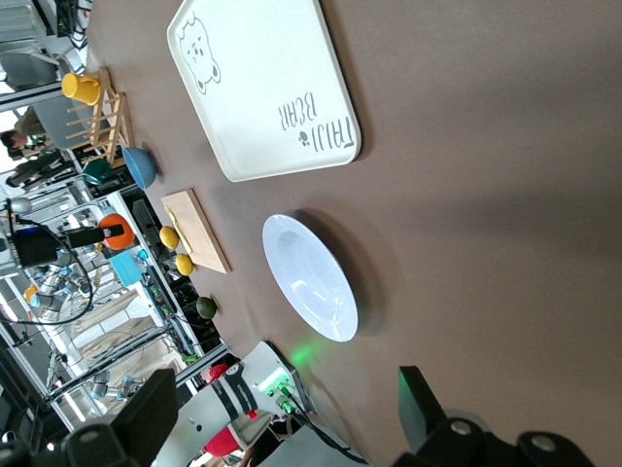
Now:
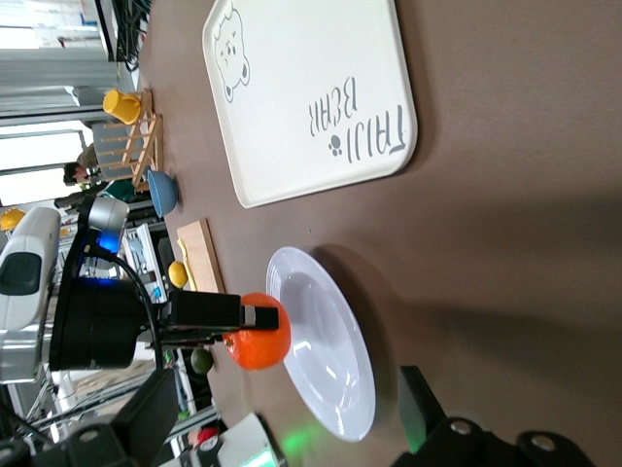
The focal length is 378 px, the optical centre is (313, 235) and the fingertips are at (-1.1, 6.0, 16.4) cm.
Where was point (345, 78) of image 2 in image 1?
[305, 92]
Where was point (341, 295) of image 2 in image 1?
[323, 245]
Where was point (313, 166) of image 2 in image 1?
[288, 152]
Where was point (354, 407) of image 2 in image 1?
[343, 318]
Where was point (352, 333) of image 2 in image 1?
[335, 270]
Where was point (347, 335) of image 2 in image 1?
[332, 271]
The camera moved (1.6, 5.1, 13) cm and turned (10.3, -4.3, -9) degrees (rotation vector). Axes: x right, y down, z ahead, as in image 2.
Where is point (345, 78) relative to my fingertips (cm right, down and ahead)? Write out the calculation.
In image 1: (305, 92)
Lens distortion: small
Without the rotation = (305, 92) rotated by (-10.3, 4.3, 9) degrees = (349, 168)
Disparity in y = 168 − 78 = 90 px
Pixels from centre = 168 − 235 = -67 px
Depth = (focal length × move down − pixels from centre × move ahead) ÷ disparity = (378 × 5.1 − (-67) × 13) ÷ 90 = (1927.8 − (-871)) ÷ 90 = 2798.8 ÷ 90 = 31.1 cm
Right of the camera = (x − centre x) × depth ÷ focal length = (345 − 313) × 31.1 ÷ 378 = 2.6 cm
Down from the camera = (y − centre y) × depth ÷ focal length = (78 − 235) × 31.1 ÷ 378 = -12.9 cm
Offset = (right, down, depth) − fingertips = (2.6, -12.9, 31.1) − (-1.1, 6.0, 16.4) = (3.7, -18.9, 14.7) cm
Between the fingers? no
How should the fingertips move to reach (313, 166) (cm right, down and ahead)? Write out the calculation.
In image 1: (288, 152)
Lens distortion: small
Without the rotation = (288, 152) rotated by (-10.3, 4.3, 9) degrees = (324, 220)
Disparity in y = 220 − 166 = 54 px
Pixels from centre = 220 − 235 = -15 px
Depth = (focal length × move down − pixels from centre × move ahead) ÷ disparity = (378 × 5.1 − (-15) × 13) ÷ 54 = (1927.8 − (-195)) ÷ 54 = 2122.8 ÷ 54 = 39.3 cm
Right of the camera = (x − centre x) × depth ÷ focal length = (313 − 313) × 39.3 ÷ 378 = 0.0 cm
Down from the camera = (y − centre y) × depth ÷ focal length = (166 − 235) × 39.3 ÷ 378 = -7.2 cm
Offset = (right, down, depth) − fingertips = (0.0, -7.2, 39.3) − (-1.1, 6.0, 16.4) = (1.1, -13.2, 22.9) cm
Between the fingers? no
